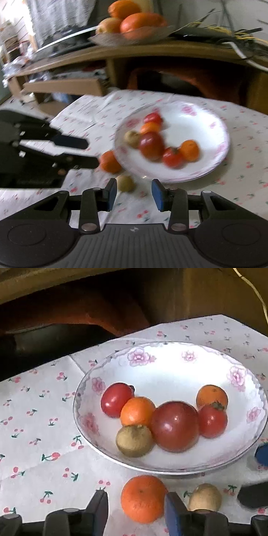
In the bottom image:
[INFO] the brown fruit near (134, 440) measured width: 3.1cm
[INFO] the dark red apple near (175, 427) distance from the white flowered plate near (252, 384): 10.6cm
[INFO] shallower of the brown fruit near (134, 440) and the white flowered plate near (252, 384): The brown fruit
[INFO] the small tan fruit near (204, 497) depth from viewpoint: 19.3cm
